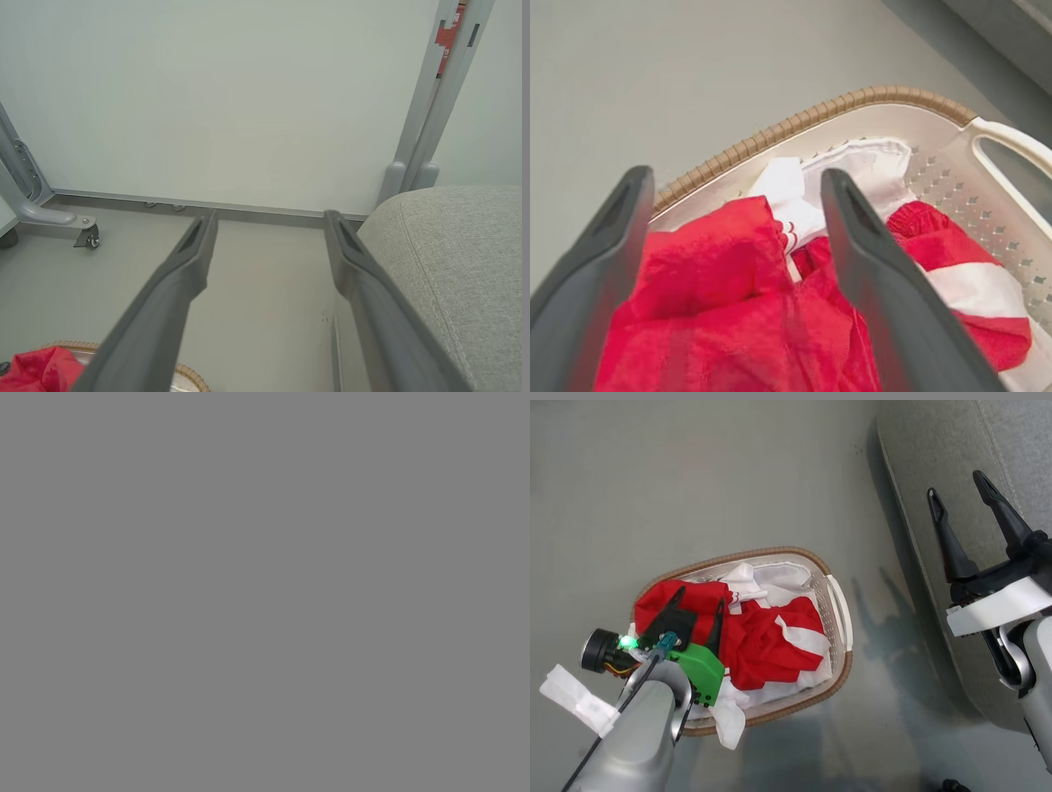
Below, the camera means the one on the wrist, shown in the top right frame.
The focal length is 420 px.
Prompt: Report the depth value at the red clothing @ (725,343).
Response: ~20.5 cm

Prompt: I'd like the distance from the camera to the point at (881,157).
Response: ~31.8 cm

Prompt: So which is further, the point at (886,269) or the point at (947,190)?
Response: the point at (947,190)

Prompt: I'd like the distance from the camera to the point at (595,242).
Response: ~7.8 cm

